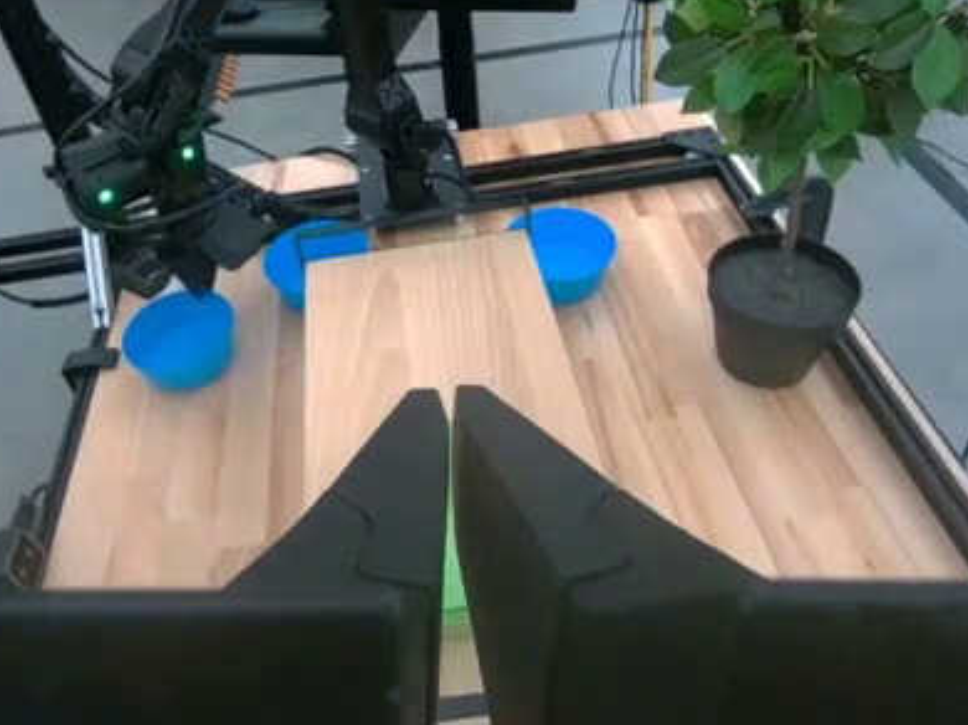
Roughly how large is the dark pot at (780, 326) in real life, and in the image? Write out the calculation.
Physical span ≈ 11.1 cm
Opposite edges: (784, 259), (784, 386)
Span in pixels = 386 - 259 = 127 px
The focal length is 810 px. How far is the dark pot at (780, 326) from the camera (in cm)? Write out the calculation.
Depth = focal length · physical span / span in pixels = 810 · 11.1 / 127 = 70.8 cm
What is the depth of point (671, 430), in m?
0.702
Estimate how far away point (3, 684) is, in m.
0.036
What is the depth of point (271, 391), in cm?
80.5
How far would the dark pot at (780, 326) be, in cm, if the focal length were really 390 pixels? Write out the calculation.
Depth = focal length · physical span / span in pixels = 390 · 11.1 / 127 = 34.1 cm
